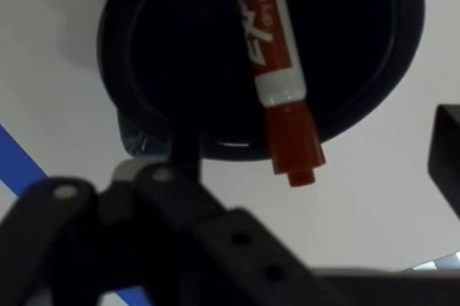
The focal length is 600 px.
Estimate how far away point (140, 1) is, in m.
0.168
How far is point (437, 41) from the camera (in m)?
0.316
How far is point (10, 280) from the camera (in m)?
0.091
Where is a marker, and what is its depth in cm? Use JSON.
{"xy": [269, 8], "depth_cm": 20.3}
